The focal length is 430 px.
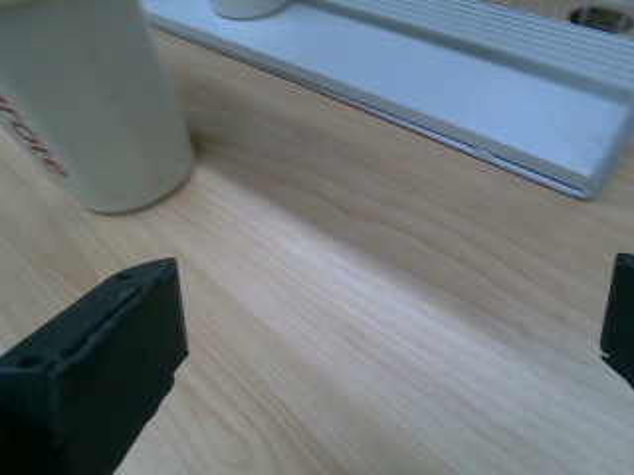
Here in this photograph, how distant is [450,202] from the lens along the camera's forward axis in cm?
21.5

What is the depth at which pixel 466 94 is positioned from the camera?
249mm

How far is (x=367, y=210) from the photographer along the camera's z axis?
218mm

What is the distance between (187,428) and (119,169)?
0.12 m

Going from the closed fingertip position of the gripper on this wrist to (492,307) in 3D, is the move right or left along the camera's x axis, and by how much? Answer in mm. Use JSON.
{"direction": "right", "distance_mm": 55}

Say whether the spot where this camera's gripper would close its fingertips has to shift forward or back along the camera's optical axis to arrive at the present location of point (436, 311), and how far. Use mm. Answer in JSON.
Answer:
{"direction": "forward", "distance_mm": 67}

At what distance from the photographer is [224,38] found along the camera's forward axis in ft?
1.07

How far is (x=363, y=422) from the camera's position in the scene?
15.4 cm

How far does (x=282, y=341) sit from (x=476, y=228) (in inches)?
4.16

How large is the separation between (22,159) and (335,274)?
21.1 centimetres

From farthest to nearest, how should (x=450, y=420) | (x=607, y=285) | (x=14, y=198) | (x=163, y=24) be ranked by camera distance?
(x=163, y=24)
(x=14, y=198)
(x=607, y=285)
(x=450, y=420)

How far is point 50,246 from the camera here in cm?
22.6

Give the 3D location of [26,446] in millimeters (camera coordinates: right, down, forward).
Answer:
(-37, 27, 59)

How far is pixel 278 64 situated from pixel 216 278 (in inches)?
6.77

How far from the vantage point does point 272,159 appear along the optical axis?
0.25 m

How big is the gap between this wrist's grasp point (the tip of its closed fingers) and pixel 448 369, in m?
0.07

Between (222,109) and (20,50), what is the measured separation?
13.3cm

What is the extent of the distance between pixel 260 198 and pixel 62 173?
9.3 cm

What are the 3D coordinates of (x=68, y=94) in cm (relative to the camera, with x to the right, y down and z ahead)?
(-9.8, -5.7, 18.0)

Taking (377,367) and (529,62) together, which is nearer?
(377,367)

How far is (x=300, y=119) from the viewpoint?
27.2 centimetres

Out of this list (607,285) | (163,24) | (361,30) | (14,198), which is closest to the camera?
(607,285)

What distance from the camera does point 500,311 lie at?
17.5 cm

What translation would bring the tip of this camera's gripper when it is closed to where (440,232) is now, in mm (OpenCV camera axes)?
(41, -9, 93)

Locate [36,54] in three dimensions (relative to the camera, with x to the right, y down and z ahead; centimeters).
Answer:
(-10.1, -6.7, 16.5)

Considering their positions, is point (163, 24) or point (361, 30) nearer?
point (361, 30)

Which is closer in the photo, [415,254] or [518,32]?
[415,254]
